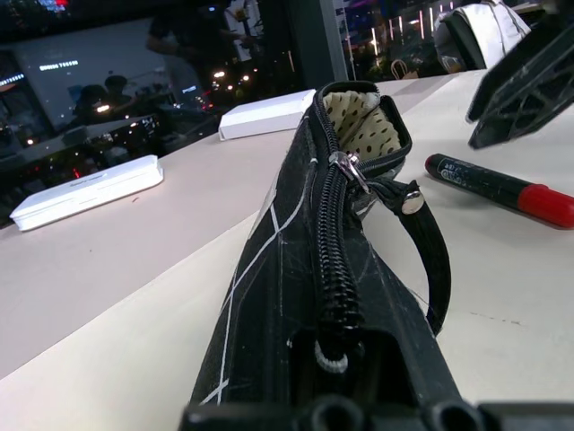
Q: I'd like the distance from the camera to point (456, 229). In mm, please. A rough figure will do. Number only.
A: 221
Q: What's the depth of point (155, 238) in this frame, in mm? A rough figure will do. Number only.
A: 326
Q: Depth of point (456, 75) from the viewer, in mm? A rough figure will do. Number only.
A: 723
